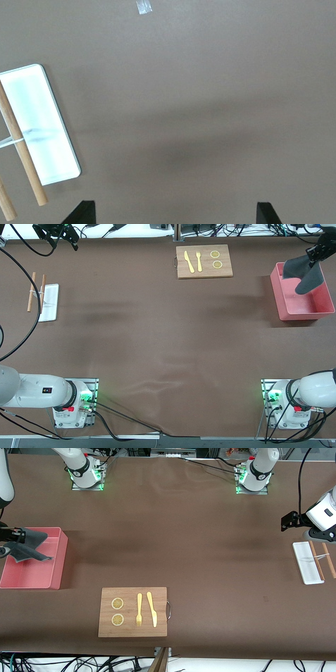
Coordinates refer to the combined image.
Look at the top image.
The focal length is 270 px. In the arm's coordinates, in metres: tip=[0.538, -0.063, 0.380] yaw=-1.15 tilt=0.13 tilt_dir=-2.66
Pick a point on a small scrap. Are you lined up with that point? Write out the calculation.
Small scrap: pixel (143, 5)
Spot straight below the gripper: (187, 92)
Offset right in the picture ≈ -0.079 m
Offset up in the picture ≈ 0.167 m
Picture right, in the arm's axes = (cos(yaw), sin(yaw)) = (cos(-1.15), sin(-1.15)) = (0.408, -0.913)
Picture up, in the arm's axes = (-sin(yaw), cos(yaw)) = (0.913, 0.408)
Move = offset right · picture right + offset up · picture up = -0.079 · (0.408, -0.913) + 0.167 · (0.913, 0.408) = (0.120, 0.140) m
New position = tip + move = (0.538, -0.063) + (0.120, 0.140) = (0.658, 0.077) m
Distance to move = √(0.120² + 0.140²) = 0.184 m
Lined up (within 0.02 m)? 0.184 ≥ 0.02, so no
